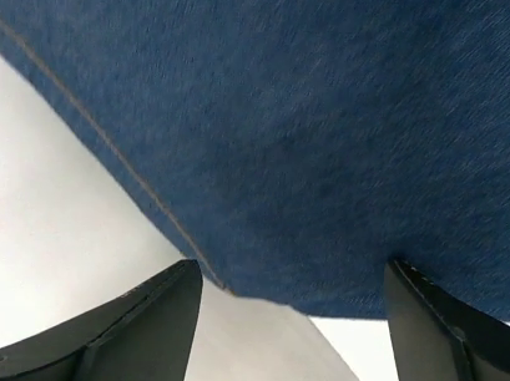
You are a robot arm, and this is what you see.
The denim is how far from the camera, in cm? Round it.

12

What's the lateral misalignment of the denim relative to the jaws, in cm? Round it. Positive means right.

1

